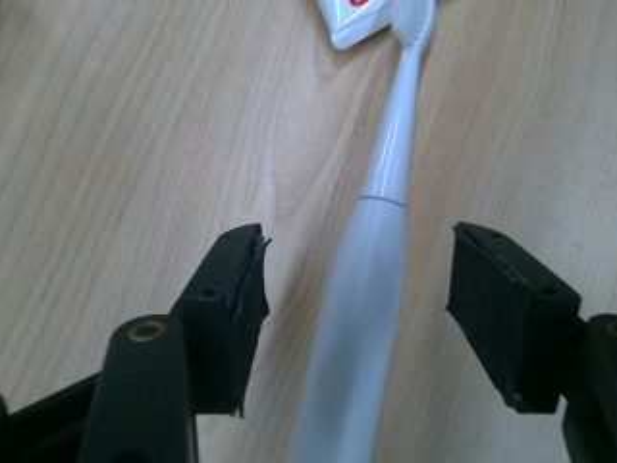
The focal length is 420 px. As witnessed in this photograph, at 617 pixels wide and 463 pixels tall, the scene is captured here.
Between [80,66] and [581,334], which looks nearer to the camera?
[581,334]

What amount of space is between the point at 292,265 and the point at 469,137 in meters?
0.080

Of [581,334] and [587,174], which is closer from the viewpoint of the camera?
[581,334]

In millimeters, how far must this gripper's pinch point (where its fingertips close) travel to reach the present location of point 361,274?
21

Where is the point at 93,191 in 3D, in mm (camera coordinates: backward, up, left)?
(-153, 14, 78)

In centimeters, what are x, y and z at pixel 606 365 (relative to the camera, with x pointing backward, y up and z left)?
(-6.0, -2.0, -4.3)

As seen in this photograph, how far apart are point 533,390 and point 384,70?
0.123 meters

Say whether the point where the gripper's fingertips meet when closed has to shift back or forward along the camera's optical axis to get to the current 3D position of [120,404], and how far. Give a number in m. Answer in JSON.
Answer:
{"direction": "back", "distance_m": 0.059}

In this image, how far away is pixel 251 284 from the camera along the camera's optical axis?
0.285 ft

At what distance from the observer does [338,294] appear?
0.127 meters

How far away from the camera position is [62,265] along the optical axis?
14.9 centimetres

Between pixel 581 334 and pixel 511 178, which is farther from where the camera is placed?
pixel 511 178

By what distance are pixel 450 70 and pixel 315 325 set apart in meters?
0.107

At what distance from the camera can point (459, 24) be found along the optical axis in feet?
0.523

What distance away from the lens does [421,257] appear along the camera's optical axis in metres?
0.147

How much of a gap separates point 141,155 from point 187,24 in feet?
0.179

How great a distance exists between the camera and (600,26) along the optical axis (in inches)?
6.21

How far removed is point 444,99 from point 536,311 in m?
0.107

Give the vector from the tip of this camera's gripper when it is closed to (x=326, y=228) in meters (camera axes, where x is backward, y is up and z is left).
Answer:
(-0.036, 0.009, 0.005)

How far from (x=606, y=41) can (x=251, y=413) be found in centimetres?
18.9

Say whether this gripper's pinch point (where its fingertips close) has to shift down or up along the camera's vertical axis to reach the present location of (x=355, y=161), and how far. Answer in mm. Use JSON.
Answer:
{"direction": "up", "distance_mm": 33}

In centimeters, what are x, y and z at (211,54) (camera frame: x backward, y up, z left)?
(-16.0, 6.7, 3.7)

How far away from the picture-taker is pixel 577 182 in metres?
0.149

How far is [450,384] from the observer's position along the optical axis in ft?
0.462

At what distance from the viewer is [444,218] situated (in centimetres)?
14.9
